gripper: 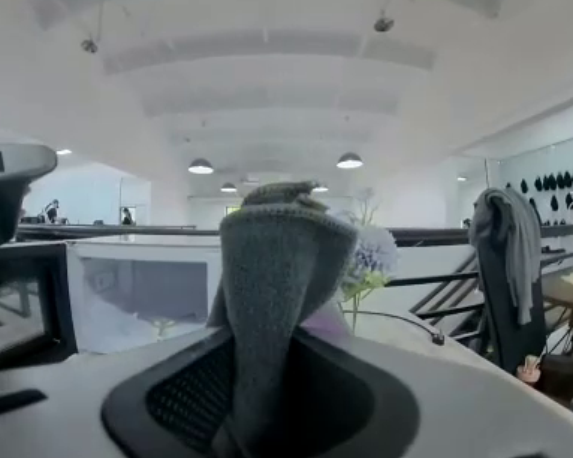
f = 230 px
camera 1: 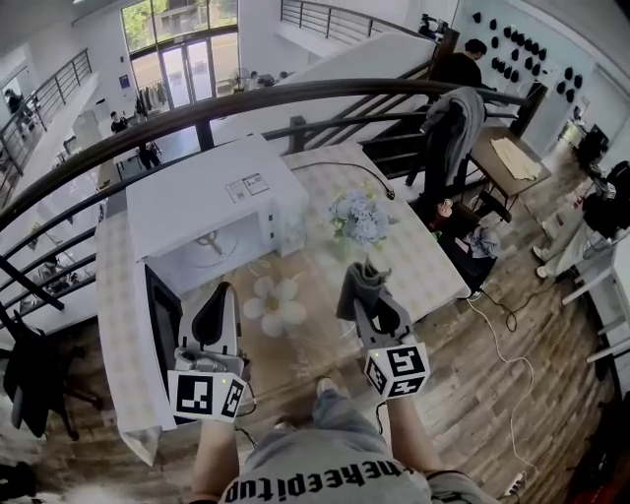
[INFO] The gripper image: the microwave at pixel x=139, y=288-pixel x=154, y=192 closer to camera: The microwave at pixel x=139, y=288.
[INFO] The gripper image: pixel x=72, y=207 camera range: 15.3 ft.
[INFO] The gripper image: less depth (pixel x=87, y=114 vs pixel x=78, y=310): Pixel x=78, y=310.
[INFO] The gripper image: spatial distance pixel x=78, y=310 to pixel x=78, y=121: 14.9 ft.
